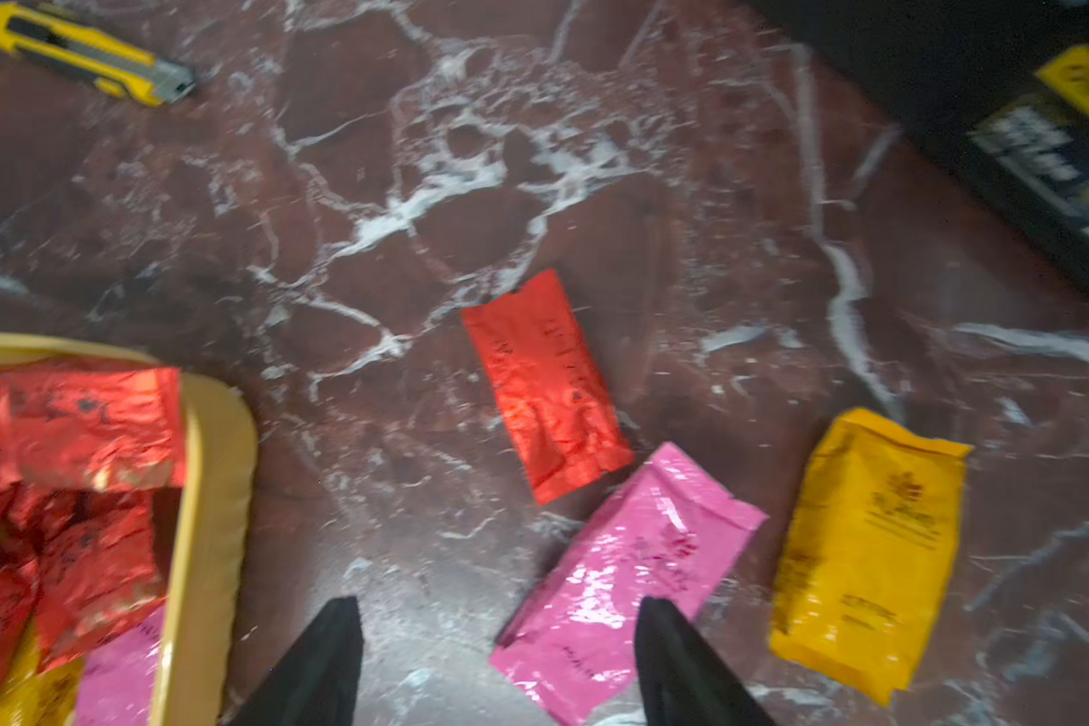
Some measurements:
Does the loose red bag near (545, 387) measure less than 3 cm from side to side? No.
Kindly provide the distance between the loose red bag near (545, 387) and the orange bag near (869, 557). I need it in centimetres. 15.5 cm.
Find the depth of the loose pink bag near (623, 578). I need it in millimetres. 214 mm.
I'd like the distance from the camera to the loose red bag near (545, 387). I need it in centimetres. 23.7 cm.
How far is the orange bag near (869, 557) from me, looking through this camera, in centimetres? 20.5 cm.
